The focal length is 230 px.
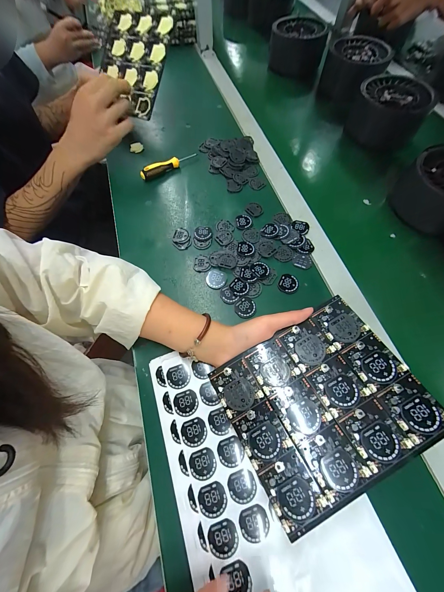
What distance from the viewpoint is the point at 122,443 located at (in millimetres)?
309

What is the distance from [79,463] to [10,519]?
0.257 ft

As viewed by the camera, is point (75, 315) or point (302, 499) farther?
point (75, 315)

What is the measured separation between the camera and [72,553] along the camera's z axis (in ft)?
0.70

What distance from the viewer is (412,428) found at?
0.700 feet

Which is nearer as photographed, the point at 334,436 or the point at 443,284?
the point at 334,436

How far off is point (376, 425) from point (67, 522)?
1.010 ft

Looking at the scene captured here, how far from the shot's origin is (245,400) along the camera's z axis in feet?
0.81

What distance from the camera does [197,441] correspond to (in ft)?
0.87

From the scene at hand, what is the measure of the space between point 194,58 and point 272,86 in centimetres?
24.9

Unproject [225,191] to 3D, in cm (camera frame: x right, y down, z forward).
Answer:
(0.7, -19.6, 43.0)

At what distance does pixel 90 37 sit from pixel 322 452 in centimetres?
104.8

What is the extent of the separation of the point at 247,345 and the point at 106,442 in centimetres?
22.9

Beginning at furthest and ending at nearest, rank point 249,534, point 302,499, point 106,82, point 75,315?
1. point 106,82
2. point 75,315
3. point 249,534
4. point 302,499

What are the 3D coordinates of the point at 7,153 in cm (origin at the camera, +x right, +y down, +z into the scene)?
(-39.9, -26.5, 42.5)

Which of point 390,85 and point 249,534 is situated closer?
point 249,534

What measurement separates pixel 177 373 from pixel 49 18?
1124 mm

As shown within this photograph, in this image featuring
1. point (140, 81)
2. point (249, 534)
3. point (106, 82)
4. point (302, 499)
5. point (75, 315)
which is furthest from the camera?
point (140, 81)

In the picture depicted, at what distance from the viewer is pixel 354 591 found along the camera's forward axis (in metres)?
0.21

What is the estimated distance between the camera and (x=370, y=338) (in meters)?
0.25

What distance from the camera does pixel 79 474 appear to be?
232 millimetres

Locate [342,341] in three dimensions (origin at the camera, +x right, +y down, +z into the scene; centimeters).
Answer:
(13.5, 5.1, 25.7)

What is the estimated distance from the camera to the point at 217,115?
582 mm
